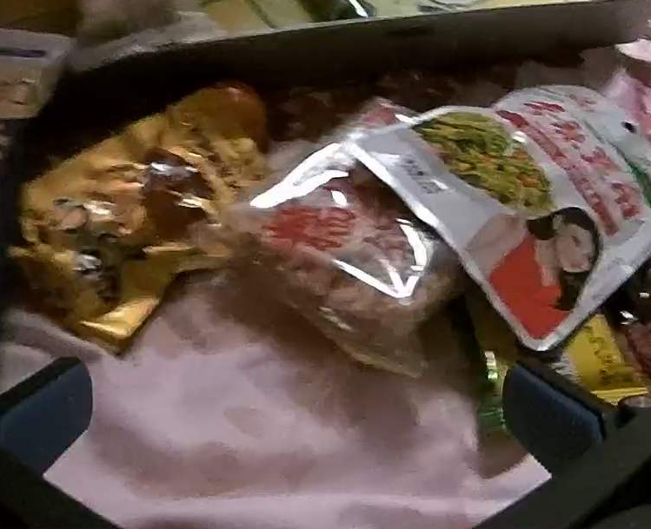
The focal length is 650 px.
Please compute the straight-line distance between the point at [156, 45] and the point at [346, 288].
a) 12.0 centimeters b) 120.8 centimeters c) 25.9 centimeters d) 55.9 centimeters
-> a)
does the camera sit more than 70 centimeters from the point at [628, 122]
a) Yes b) No
-> b)
Please tell me the depth of the point at [156, 45] as seen from the camera.
a) 22.8 centimeters b) 11.3 centimeters
-> a)
How far away from the viewer does the point at [248, 54] sit?
a) 24.5 centimeters b) 17.1 centimeters
-> a)
What's nearer the camera in this picture, the point at [199, 279] or the point at [445, 39]?
a) the point at [199, 279] b) the point at [445, 39]
-> a)
